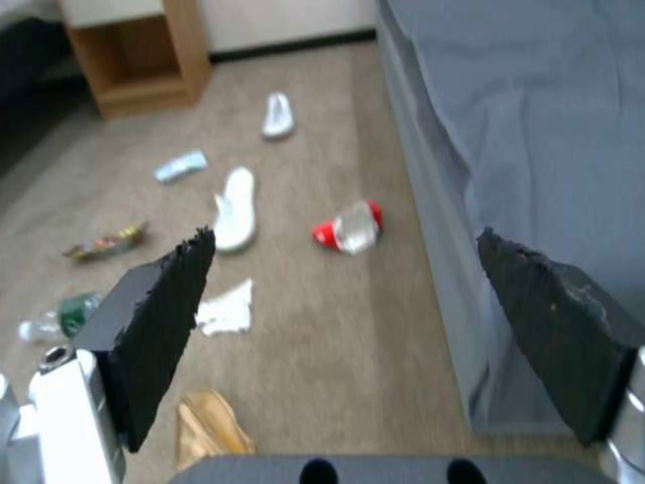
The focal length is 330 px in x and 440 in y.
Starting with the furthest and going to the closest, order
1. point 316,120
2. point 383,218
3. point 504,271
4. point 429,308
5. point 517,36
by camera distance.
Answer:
point 316,120 → point 383,218 → point 429,308 → point 517,36 → point 504,271

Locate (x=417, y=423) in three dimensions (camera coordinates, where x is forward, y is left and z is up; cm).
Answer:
(49.9, -14.3, -20.9)

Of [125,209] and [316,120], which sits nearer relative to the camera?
[125,209]

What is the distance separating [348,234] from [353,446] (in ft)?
1.120

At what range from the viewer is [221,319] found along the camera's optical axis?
0.650m

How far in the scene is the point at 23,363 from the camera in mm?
652

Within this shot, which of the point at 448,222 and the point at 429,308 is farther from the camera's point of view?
the point at 429,308

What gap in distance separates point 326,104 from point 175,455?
0.975 m

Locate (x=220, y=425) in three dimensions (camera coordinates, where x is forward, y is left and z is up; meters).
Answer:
(0.487, 0.157, -0.206)

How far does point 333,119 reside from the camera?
1.133 meters

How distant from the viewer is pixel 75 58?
1.530 m

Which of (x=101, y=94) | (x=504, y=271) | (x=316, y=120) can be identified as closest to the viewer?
(x=504, y=271)

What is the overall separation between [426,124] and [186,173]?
787 millimetres

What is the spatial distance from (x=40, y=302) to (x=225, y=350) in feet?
1.626

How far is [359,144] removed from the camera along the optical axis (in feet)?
3.316

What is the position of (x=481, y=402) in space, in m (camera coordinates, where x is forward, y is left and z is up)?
(0.323, -0.156, -0.119)

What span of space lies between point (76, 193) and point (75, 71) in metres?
0.851

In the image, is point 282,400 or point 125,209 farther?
point 125,209

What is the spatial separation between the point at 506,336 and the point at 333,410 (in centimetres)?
32.7

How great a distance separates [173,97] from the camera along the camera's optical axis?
132.3 centimetres

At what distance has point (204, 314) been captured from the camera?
659mm

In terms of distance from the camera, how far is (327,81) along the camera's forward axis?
1.340 metres

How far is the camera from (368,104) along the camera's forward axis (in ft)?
3.827
